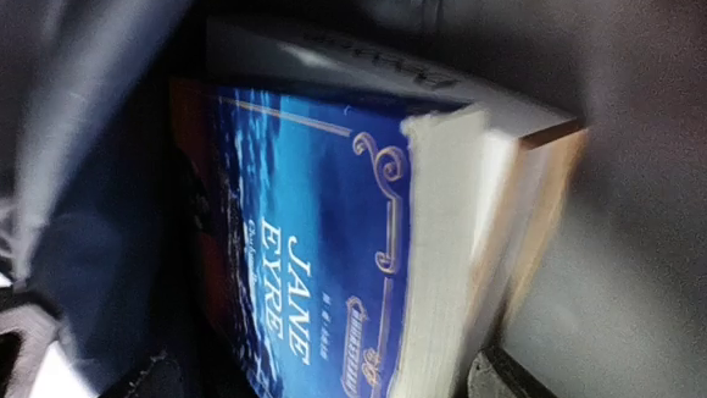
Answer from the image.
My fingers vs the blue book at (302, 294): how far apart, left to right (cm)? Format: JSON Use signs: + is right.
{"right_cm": -1.1}

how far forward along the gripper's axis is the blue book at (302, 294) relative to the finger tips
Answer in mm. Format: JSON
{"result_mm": 43}

